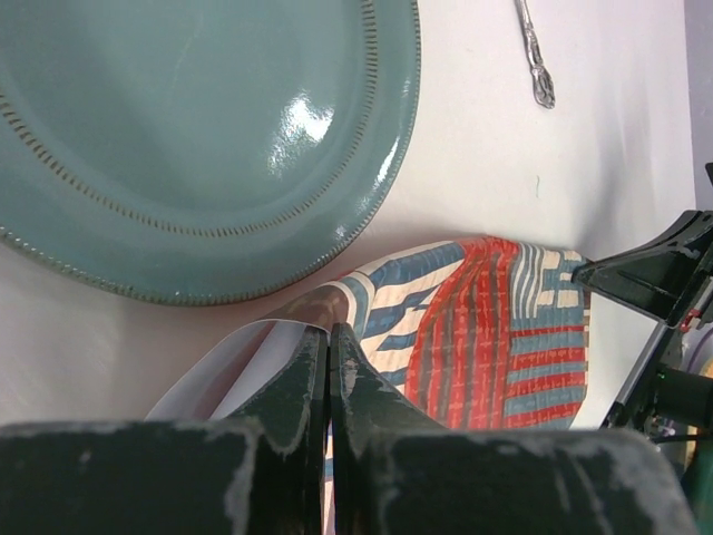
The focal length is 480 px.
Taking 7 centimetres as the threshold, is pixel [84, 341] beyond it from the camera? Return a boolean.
true
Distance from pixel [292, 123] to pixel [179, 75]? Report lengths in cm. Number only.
5.3
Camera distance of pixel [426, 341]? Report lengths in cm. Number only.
30.6
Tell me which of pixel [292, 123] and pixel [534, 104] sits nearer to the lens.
pixel [292, 123]
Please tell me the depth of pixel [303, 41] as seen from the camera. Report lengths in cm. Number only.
21.6
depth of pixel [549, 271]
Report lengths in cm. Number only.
40.0
